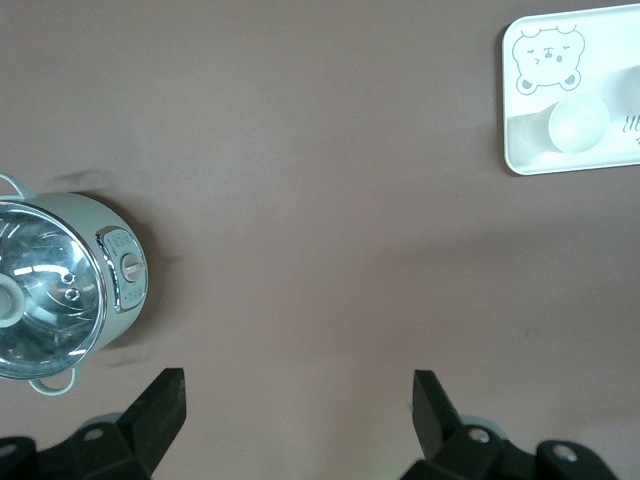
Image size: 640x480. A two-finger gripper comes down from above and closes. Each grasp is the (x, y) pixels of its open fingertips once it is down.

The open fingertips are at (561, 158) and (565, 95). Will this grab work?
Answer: Yes

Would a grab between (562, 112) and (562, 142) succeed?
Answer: No

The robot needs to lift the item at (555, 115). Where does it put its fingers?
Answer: [[559, 95], [567, 160]]

